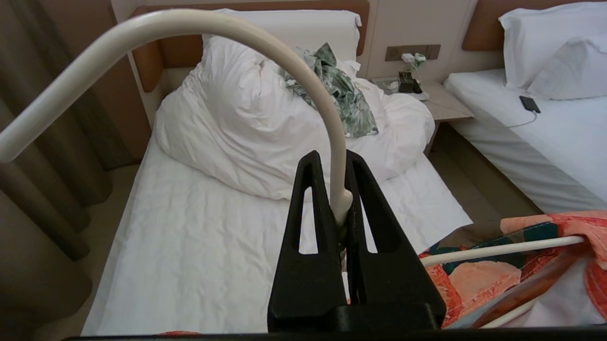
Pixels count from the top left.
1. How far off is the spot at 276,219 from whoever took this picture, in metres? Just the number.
1.049
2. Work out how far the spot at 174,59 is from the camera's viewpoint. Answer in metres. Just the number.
1.624
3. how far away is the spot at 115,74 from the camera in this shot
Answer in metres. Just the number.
1.631
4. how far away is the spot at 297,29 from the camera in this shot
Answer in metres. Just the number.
1.391
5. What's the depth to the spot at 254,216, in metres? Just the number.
1.061
